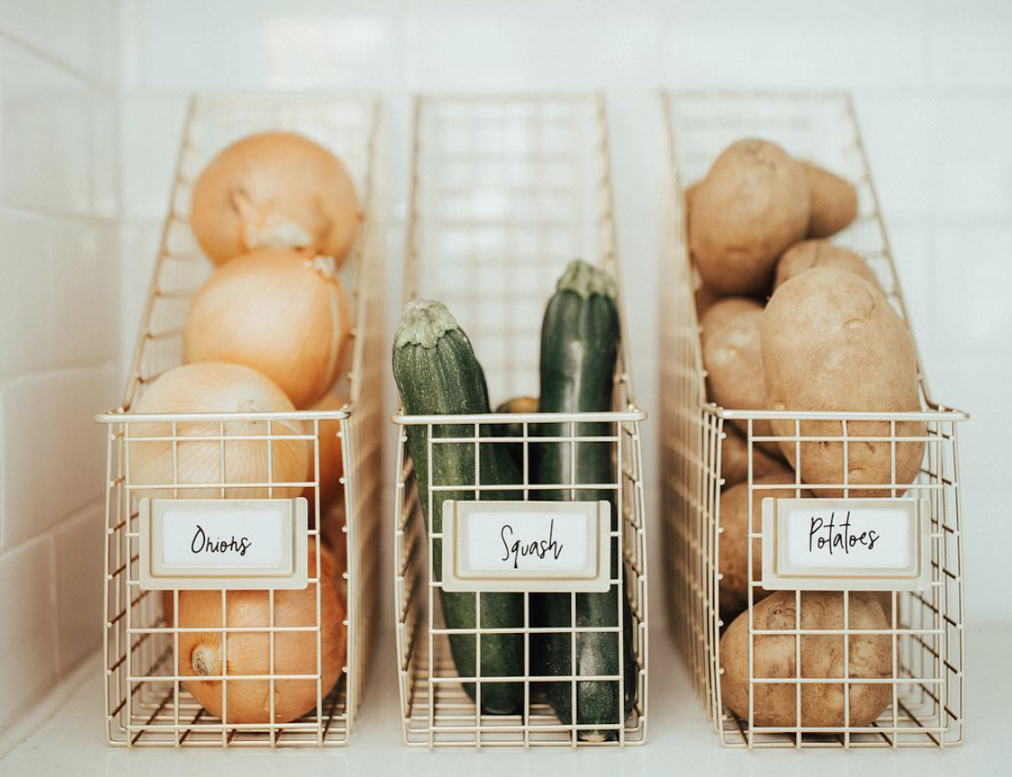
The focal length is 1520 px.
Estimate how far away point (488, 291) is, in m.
1.010
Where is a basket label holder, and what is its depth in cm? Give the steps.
Pixel: (845, 543)
Opposite edges: (762, 543), (930, 548)
Size in pixels = √((930 − 762)² + (548 − 543)²) = 168 px
True size ≈ 8.4 cm
Depth = focal length × true size / size in pixels = 1520 × 8.4 / 168 = 76.0 cm
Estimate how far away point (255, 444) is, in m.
0.777
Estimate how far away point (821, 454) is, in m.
0.781
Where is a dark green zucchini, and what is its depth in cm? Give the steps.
Pixel: (584, 463)
Opposite edges: (576, 260), (588, 737)
Size in pixels = √((588 − 576)² + (737 − 260)²) = 477 px
True size ≈ 26.3 cm
Depth = focal length × true size / size in pixels = 1520 × 26.3 / 477 = 83.8 cm
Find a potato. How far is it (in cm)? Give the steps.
Pixel: (839, 377)
Opposite edges: (813, 269), (875, 495)
Size in pixels = √((875 − 813)² + (495 − 269)²) = 234 px
True size ≈ 12.0 cm
Depth = focal length × true size / size in pixels = 1520 × 12.0 / 234 = 77.9 cm
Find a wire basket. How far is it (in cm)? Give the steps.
Pixel: (355, 424)
Opposite edges: (213, 742), (289, 95)
Size in pixels = √((289 − 213)² + (742 − 95)²) = 651 px
True size ≈ 37.5 cm
Depth = focal length × true size / size in pixels = 1520 × 37.5 / 651 = 87.6 cm
